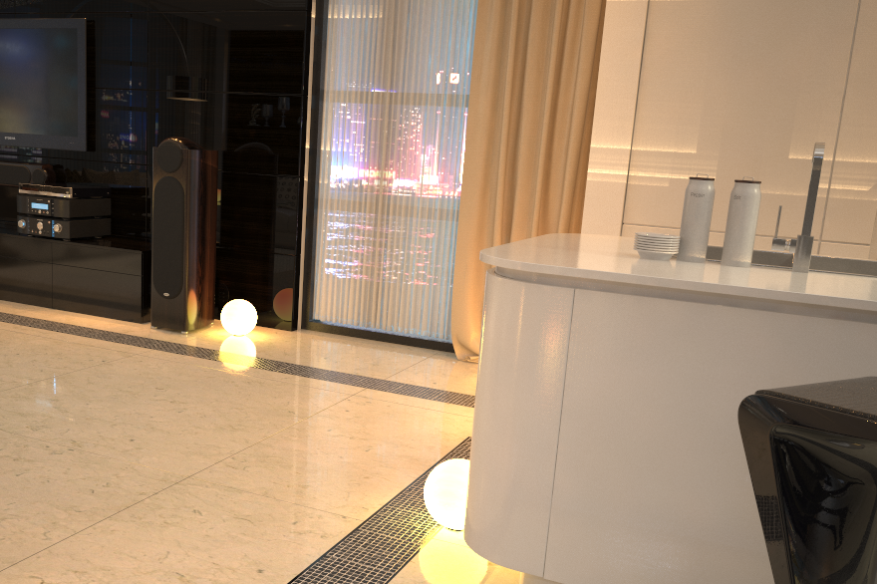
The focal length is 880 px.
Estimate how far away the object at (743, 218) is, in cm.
218.9
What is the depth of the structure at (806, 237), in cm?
219.9
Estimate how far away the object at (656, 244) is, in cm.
225.5
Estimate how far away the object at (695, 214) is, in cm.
223.2
